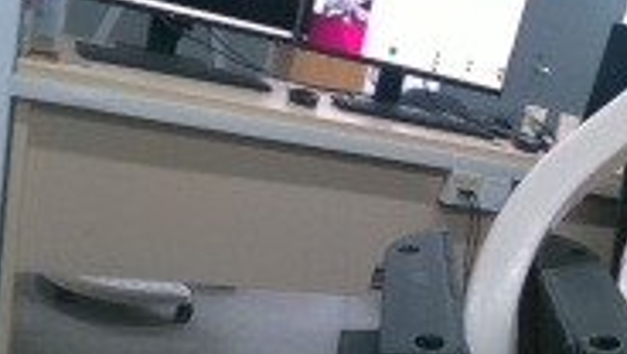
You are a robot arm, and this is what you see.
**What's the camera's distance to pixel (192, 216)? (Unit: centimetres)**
160.0 centimetres

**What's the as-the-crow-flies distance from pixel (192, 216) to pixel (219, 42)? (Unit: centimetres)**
79.2 centimetres

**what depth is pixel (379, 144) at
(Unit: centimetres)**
165.2 centimetres

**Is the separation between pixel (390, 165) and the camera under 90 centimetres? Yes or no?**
No

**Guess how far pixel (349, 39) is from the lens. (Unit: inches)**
77.0 inches

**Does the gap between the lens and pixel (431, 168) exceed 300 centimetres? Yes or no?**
No

